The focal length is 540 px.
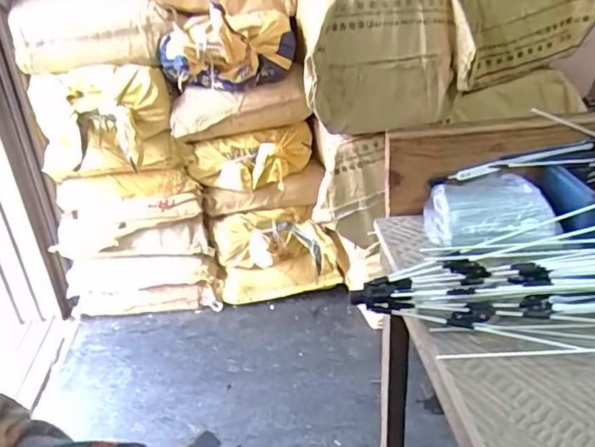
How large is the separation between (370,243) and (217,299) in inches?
23.82

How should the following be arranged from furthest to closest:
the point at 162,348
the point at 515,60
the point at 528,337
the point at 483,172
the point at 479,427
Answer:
the point at 162,348 → the point at 515,60 → the point at 483,172 → the point at 528,337 → the point at 479,427

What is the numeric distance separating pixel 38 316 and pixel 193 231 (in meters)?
0.639

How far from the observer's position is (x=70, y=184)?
1706 millimetres

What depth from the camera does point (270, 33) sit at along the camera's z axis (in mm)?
1594

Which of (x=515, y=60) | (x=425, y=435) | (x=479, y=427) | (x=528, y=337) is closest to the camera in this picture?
(x=479, y=427)

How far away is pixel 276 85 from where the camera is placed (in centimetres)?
166.2

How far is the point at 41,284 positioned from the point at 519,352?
1762 millimetres

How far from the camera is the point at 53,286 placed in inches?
72.17

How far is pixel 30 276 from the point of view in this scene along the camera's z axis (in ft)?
5.931

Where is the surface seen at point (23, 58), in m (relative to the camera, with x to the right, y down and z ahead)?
(-0.783, -0.473, 1.543)

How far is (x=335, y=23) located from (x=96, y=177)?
90.2cm

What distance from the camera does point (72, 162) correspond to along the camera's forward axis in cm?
156.2

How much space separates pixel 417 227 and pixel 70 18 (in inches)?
56.01

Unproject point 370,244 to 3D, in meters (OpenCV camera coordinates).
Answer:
(0.222, 0.065, 1.643)

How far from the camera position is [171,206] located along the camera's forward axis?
1.743 meters

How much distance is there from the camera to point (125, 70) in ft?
5.186

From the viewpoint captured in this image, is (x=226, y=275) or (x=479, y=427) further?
(x=226, y=275)

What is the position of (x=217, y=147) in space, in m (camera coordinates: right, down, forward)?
(-0.253, -0.241, 1.716)

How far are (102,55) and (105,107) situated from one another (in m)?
0.152

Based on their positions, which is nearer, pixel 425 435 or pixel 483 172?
pixel 483 172

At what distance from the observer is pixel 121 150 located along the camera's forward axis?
1.629 meters

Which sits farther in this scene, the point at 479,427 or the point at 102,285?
the point at 102,285
